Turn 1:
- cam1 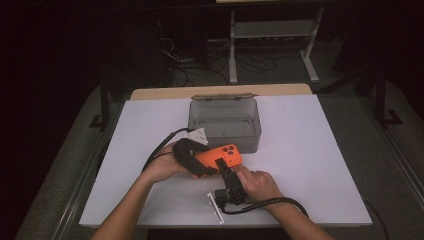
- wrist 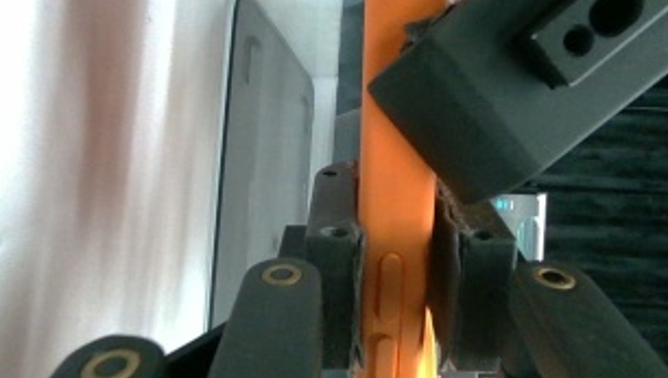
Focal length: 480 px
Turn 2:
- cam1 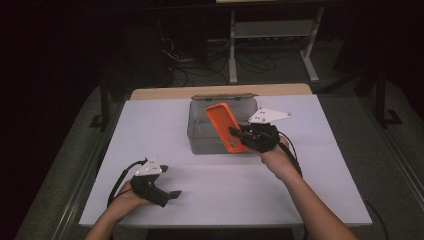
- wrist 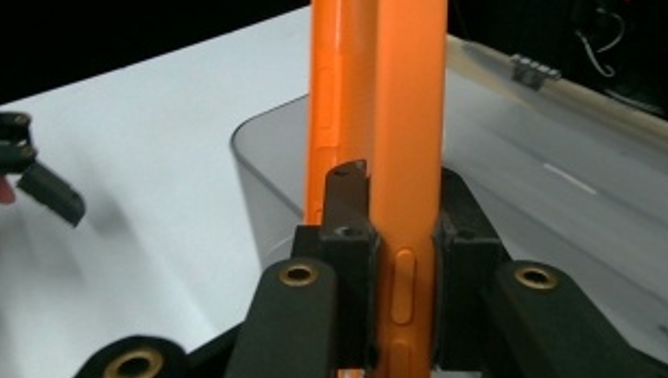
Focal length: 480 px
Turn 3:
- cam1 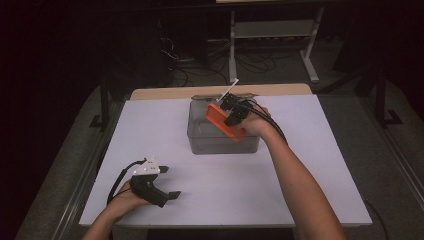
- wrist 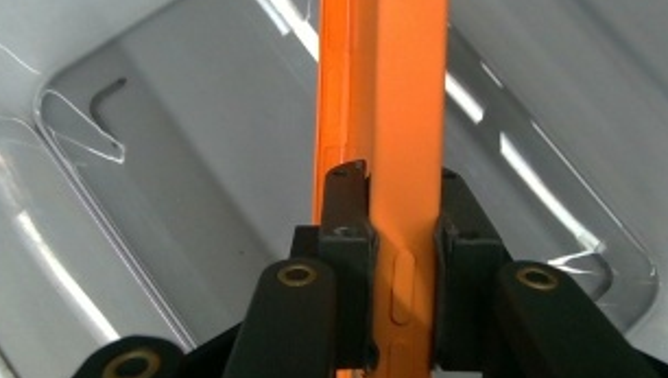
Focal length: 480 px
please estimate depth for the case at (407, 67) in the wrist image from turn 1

Around 6.0cm

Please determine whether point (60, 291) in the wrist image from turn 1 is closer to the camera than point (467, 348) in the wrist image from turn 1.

No

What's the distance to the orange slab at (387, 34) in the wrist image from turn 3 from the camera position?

Around 7.4cm

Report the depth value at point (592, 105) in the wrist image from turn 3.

Around 20.5cm

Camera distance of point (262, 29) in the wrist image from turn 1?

Around 22.2cm

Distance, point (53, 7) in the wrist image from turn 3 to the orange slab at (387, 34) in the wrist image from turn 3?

Around 18.3cm

